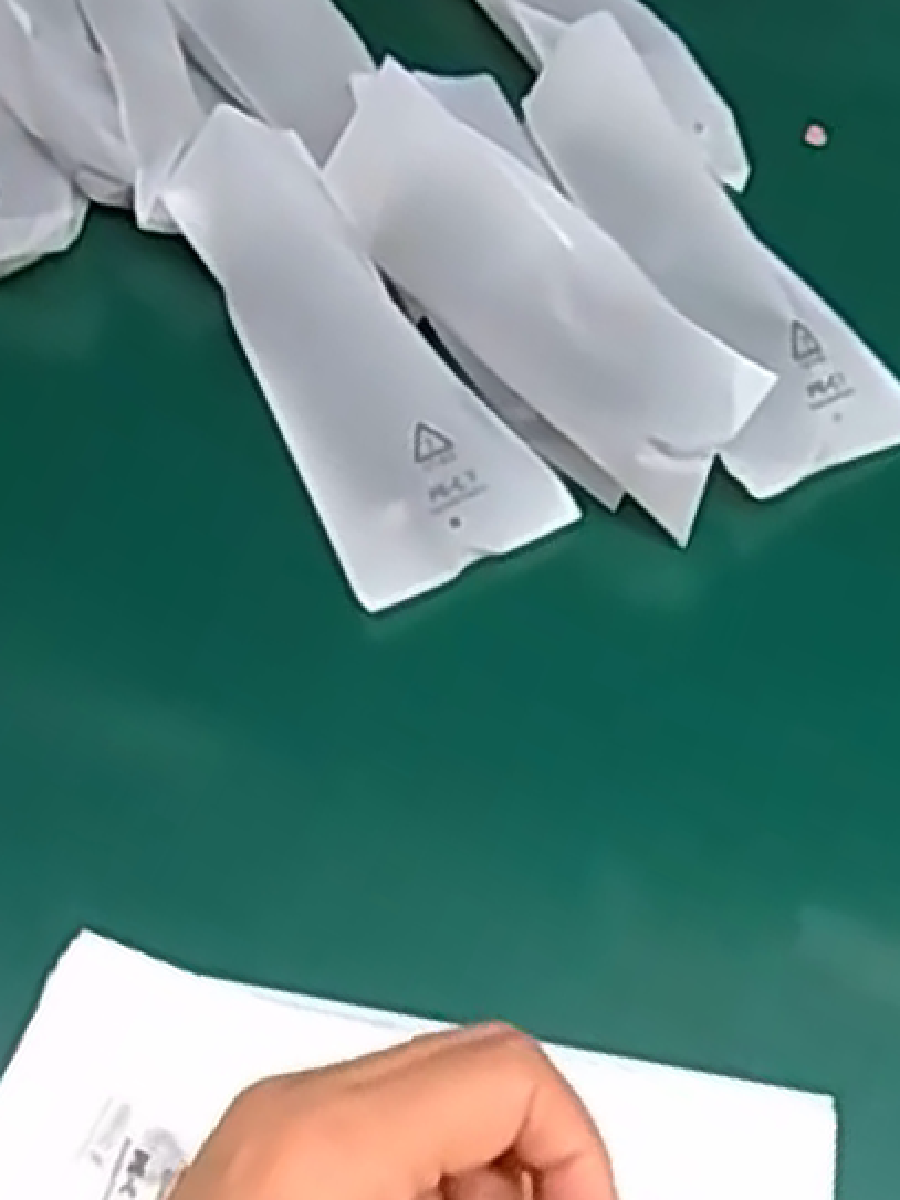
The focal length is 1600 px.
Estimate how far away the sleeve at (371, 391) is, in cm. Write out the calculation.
Edges: (225, 103), (455, 579)
Physical size ≈ 15.0 cm
Size in pixels = √((455 − 225)² + (579 − 103)²) = 529 px
Depth = focal length × physical size ÷ size in pixels = 1600 × 15.0 ÷ 529 = 45.4 cm
